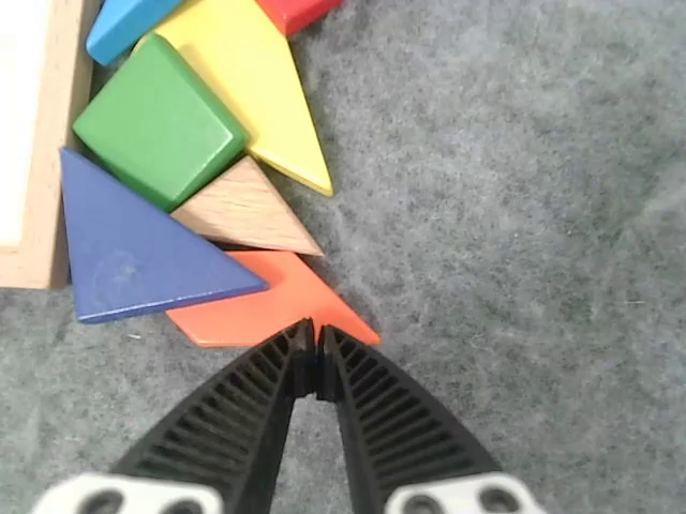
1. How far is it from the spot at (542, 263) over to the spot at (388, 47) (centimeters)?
roughly 7.6 cm
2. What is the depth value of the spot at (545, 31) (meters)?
roughly 0.143 m
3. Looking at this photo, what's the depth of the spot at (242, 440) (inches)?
roughly 3.4 in
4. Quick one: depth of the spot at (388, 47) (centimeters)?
roughly 14.3 cm
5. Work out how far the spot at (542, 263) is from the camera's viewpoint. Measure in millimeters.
roughly 136 mm
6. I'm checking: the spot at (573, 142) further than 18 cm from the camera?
no
